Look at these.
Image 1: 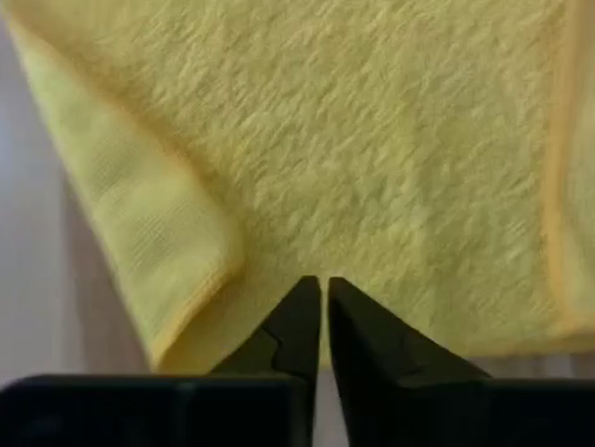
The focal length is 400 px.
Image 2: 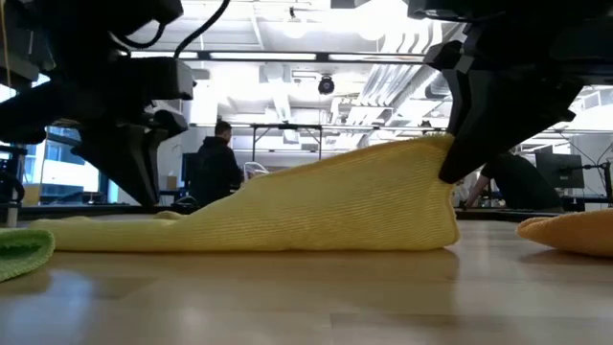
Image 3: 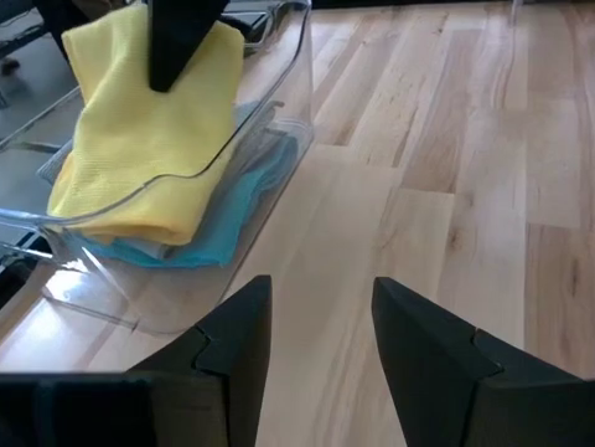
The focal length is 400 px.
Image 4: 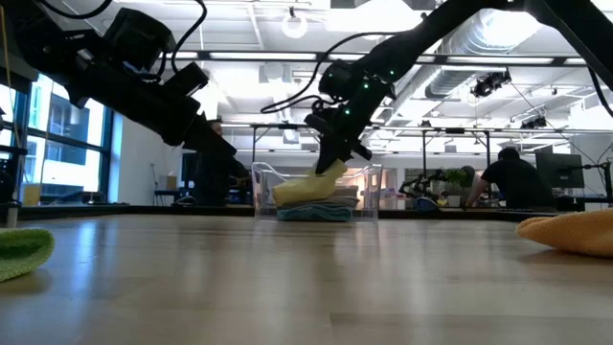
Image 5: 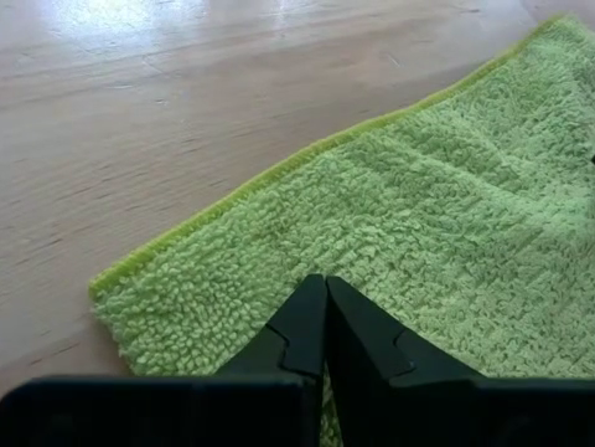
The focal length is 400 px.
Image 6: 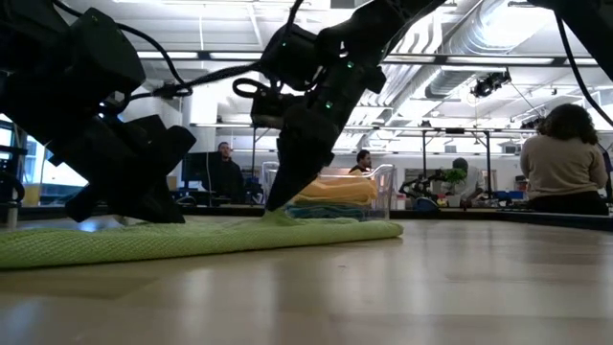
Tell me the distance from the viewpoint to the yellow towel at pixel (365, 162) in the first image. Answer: About 13.7 cm
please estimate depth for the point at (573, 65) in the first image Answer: About 12.9 cm
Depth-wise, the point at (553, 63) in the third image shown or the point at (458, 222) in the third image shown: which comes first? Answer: The point at (458, 222) in the third image shown
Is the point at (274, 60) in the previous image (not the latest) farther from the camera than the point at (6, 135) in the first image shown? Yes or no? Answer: No
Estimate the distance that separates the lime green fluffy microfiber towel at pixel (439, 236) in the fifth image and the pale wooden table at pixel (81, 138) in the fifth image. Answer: About 10.1 cm
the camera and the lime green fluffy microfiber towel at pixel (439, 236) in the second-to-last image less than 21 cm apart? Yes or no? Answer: Yes
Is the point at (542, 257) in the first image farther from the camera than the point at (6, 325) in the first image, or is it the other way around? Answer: The point at (6, 325) in the first image
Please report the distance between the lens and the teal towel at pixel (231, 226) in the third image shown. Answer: About 26.0 cm
